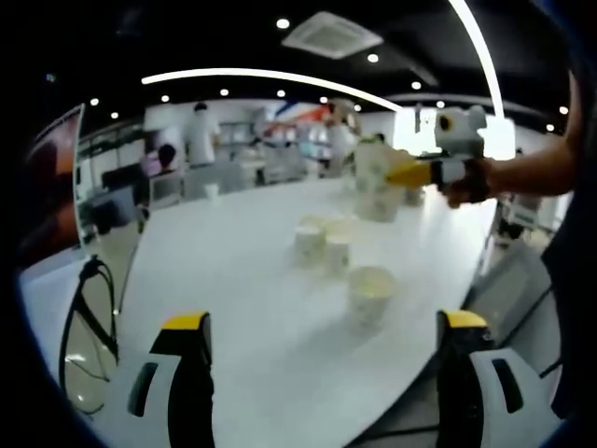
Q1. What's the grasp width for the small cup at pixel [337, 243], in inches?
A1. ~1.8 inches.

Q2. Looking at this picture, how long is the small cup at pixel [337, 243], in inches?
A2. ~3.2 inches.

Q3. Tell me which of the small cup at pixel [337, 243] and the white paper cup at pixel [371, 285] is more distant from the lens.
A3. The small cup.

